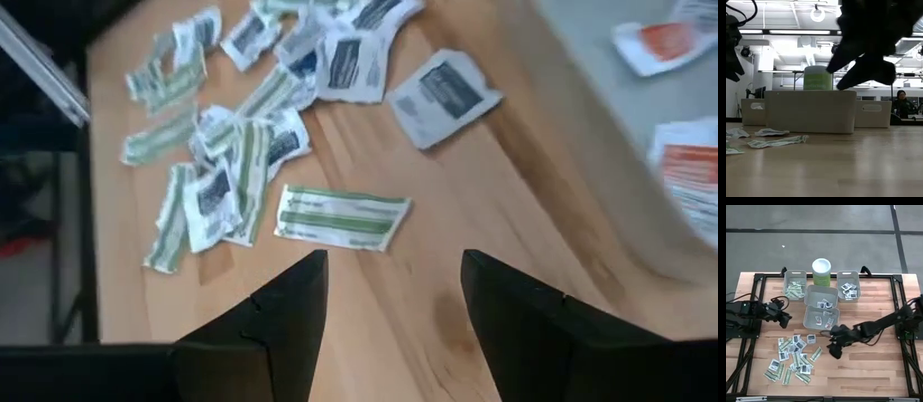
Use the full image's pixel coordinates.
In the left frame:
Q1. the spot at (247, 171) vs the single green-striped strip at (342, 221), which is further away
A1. The spot at (247, 171).

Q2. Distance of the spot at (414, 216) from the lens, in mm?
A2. 201 mm.

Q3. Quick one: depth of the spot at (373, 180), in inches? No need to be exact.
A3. 9 in.

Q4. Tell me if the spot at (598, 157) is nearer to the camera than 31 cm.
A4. Yes.

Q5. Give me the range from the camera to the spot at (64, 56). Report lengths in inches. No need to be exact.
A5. 16 in.

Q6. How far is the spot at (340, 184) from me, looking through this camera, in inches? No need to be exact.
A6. 9 in.

